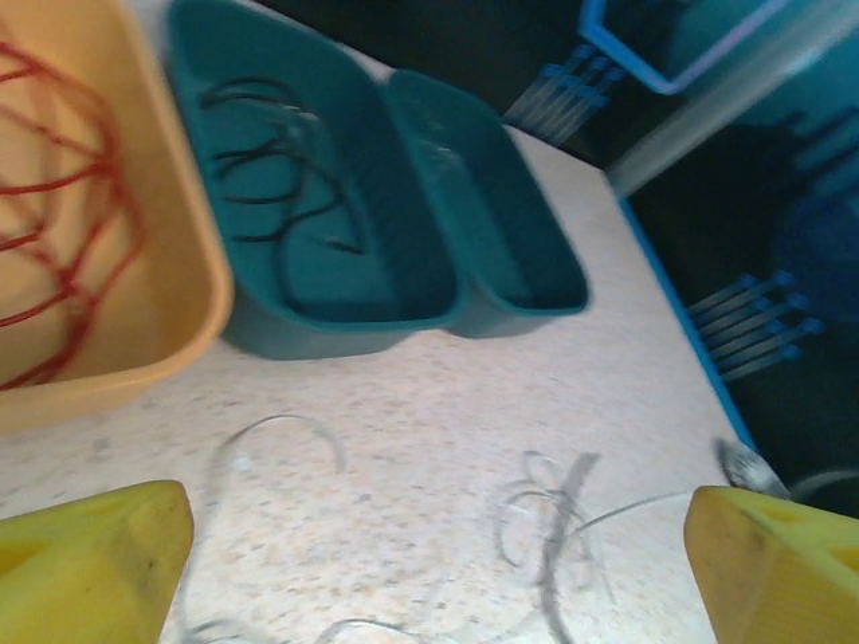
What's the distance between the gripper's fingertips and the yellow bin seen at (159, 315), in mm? 219mm.
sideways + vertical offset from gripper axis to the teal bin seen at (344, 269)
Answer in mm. Shift 67mm to the left and 63mm down.
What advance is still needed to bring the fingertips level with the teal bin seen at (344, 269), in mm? That'd be 278mm.
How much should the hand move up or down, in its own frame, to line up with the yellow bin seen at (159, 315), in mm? It's 43mm down.
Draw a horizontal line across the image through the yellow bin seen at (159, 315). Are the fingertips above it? No.
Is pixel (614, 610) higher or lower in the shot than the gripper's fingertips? Pixel (614, 610) is lower in the shot.
